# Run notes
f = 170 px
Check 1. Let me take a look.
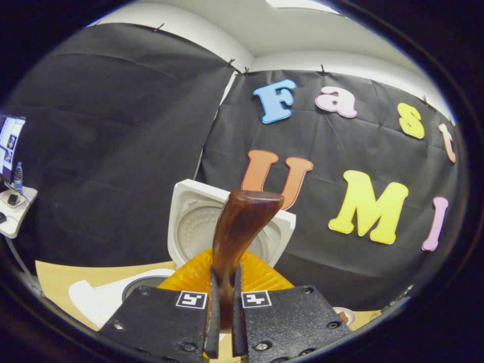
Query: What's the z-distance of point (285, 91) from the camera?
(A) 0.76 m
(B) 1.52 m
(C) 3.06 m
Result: A
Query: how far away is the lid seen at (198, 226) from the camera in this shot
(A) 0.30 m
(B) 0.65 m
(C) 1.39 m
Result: A
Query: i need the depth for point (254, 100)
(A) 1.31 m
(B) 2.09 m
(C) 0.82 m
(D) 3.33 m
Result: C
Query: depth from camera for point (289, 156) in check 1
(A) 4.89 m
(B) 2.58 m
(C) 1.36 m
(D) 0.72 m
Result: D
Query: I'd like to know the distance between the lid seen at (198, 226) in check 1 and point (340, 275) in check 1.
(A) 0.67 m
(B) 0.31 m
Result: A
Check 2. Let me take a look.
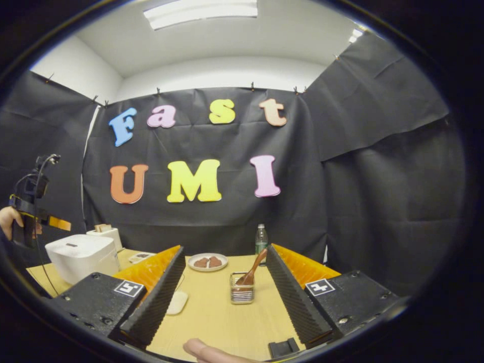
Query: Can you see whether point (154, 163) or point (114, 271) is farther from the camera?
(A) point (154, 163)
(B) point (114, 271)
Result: A
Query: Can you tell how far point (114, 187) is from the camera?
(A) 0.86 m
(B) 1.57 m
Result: A
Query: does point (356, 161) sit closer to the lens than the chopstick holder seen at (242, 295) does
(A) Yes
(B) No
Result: B
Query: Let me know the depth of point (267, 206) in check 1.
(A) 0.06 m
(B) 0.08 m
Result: B
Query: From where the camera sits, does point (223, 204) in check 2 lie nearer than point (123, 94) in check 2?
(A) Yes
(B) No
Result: A
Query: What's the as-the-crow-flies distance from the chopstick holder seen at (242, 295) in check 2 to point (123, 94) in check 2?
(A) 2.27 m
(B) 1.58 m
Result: A
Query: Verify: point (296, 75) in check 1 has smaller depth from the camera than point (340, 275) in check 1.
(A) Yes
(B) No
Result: B
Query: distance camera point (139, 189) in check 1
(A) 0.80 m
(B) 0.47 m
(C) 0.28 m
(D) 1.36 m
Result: A
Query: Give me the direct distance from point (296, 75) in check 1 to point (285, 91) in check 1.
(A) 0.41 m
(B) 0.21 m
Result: B
